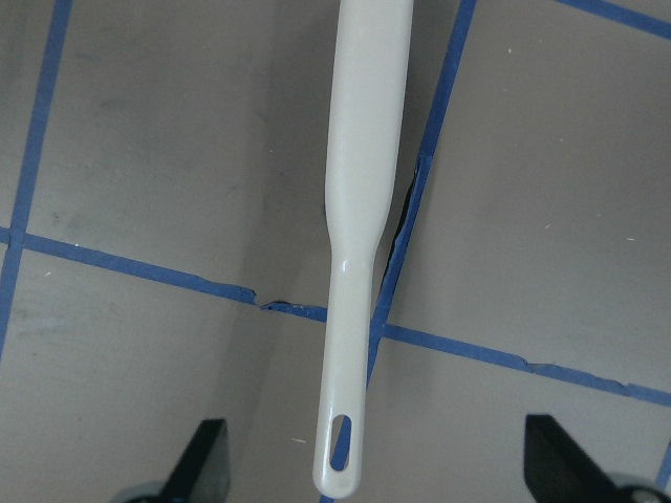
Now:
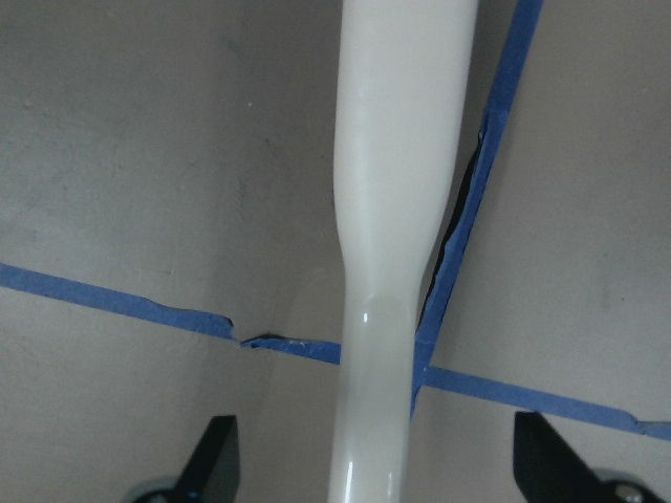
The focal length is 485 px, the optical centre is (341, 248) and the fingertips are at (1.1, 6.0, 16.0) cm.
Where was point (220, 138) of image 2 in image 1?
[251, 172]
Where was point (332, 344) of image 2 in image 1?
[322, 308]
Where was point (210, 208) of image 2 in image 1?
[243, 216]
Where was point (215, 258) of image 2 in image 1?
[245, 249]
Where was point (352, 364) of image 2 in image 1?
[334, 310]
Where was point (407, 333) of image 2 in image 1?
[367, 288]
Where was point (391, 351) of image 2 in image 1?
[358, 300]
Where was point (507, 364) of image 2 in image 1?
[437, 322]
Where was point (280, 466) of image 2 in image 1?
[285, 396]
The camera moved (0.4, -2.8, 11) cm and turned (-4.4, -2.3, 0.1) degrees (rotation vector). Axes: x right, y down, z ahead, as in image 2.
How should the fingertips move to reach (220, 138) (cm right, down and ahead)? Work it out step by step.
In image 1: (251, 172)
Lens distortion: small
With the camera's turn undone = (251, 172) rotated by (4.4, 2.3, -0.1) degrees = (270, 134)
Parallax in x = 270 − 220 = 50 px
Pixels from centre = 270 − 341 = -71 px
Depth = (focal length × move right − pixels from centre × move ahead) ÷ parallax = (485 × 0.4 − (-71) × 11) ÷ 50 = (194 − (-781)) ÷ 50 = 975 ÷ 50 = 19.5 cm
Right of the camera = (x − centre x) × depth ÷ focal length = (220 − 341) × 19.5 ÷ 485 = -4.9 cm
Down from the camera = (y − centre y) × depth ÷ focal length = (138 − 248) × 19.5 ÷ 485 = -4.4 cm
From the fingertips = (right, down, depth) − fingertips = (-4.9, -4.4, 19.5) − (1.1, 6.0, 16.0) = (-6.0, -10.4, 3.5) cm
If I closed now, would that point be between the fingertips? no
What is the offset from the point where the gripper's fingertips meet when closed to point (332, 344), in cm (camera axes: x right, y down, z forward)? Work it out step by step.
In image 1: (322, 308)
Lens distortion: small
With the camera's turn undone = (322, 308) rotated by (4.4, 2.3, -0.1) degrees = (342, 270)
Parallax in y = 270 − 344 = -74 px
Pixels from centre = 270 − 248 = 22 px
Depth = (focal length × move down − pixels from centre × move ahead) ÷ parallax = (485 × (-2.8) − 22 × 11) ÷ (-74) = (-1358 − 242) ÷ (-74) = -1600 ÷ (-74) = 21.6 cm
Right of the camera = (x − centre x) × depth ÷ focal length = (332 − 341) × 21.6 ÷ 485 = -0.4 cm
Down from the camera = (y − centre y) × depth ÷ focal length = (344 − 248) × 21.6 ÷ 485 = 4.3 cm
From the fingertips = (right, down, depth) − fingertips = (-0.4, 4.3, 21.6) − (1.1, 6.0, 16.0) = (-1.5, -1.7, 5.6) cm
If I closed now, would that point be between the fingertips? no
